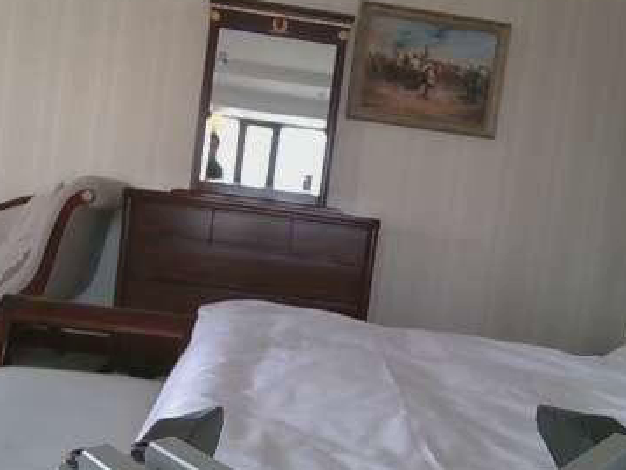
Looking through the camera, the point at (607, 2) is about 3.68 meters away.
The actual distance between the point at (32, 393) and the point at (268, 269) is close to 1.85 meters.
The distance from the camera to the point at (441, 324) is 3.71 meters.
